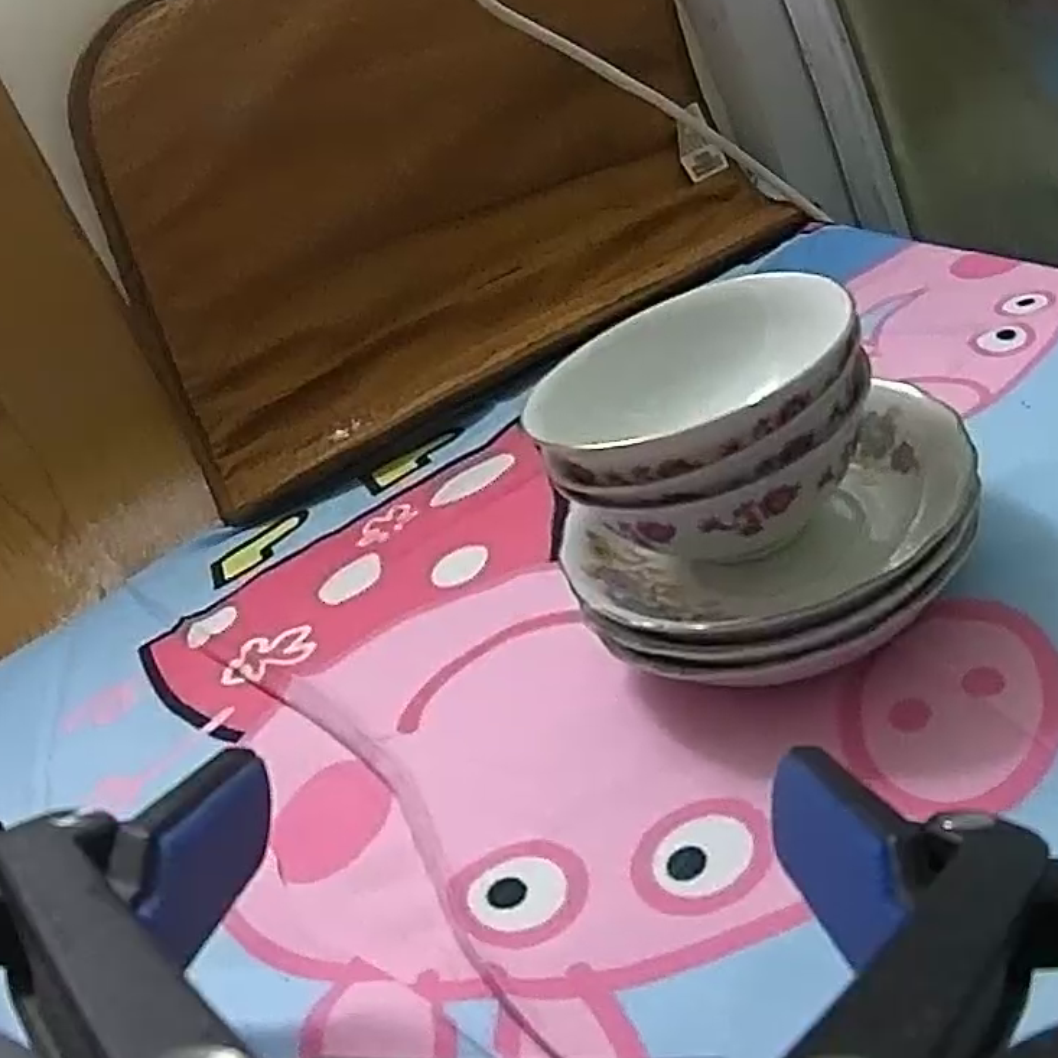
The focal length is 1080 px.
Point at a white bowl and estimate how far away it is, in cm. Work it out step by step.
Pixel: (726, 364)
Opposite edges: (544, 460), (849, 297)
Span in pixels = sqrt((849 - 544)^2 + (460 - 297)^2) = 346 px
Real span ≈ 8.8 cm
Distance from the camera = focal length * real span / span in pixels = 1080 * 8.8 / 346 = 27.5 cm
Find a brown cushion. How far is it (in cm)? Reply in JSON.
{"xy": [365, 201], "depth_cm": 59.4}
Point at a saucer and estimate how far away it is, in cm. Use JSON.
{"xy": [910, 481], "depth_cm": 27.0}
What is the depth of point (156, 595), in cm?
52.0
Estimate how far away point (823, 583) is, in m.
0.262
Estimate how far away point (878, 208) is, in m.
0.677
